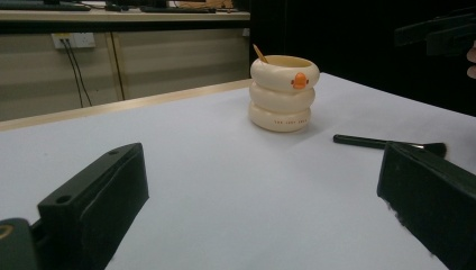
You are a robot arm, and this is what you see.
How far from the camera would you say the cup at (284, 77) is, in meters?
0.331
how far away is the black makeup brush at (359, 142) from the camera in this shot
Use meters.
0.349
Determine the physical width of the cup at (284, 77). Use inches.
3.8
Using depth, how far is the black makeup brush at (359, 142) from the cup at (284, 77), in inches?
5.7
